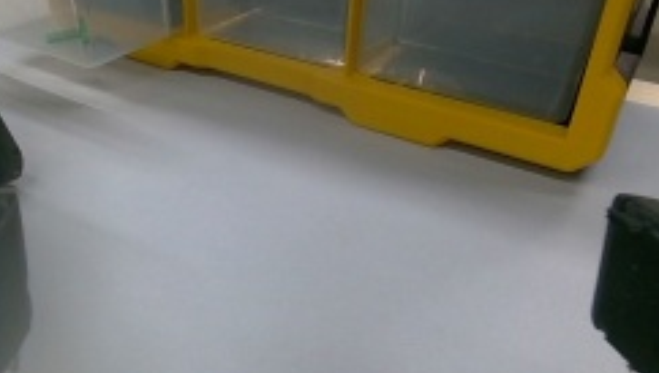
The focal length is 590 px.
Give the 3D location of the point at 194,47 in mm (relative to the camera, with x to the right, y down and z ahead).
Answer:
(-88, -91, 377)

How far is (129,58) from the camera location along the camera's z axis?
0.40 meters

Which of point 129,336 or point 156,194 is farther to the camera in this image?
point 156,194

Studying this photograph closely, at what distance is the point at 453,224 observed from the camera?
26.6cm

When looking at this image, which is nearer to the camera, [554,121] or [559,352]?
[559,352]

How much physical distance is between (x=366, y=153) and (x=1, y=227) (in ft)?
0.81

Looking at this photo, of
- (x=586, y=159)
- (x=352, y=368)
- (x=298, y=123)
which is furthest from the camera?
(x=298, y=123)

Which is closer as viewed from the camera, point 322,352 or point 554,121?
point 322,352

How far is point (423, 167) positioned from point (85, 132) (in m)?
0.18

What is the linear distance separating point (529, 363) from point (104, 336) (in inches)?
5.59

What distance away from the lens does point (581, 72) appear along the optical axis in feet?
0.94

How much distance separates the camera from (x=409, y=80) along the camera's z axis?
1.081ft

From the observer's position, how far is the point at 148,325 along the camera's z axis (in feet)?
0.67

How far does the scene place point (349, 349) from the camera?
202 millimetres

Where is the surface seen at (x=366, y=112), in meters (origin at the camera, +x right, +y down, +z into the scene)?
(0.019, -0.041, 0.332)

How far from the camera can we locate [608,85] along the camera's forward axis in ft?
0.90

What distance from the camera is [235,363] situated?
0.19 metres

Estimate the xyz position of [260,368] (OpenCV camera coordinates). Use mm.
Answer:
(-23, 59, 192)

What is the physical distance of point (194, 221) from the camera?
0.25 m

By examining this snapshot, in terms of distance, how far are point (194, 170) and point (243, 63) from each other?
10.5 cm

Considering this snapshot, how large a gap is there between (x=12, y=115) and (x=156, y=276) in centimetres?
17.3

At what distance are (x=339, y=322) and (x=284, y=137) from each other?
0.14 metres

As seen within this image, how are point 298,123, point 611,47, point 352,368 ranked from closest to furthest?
point 352,368, point 611,47, point 298,123
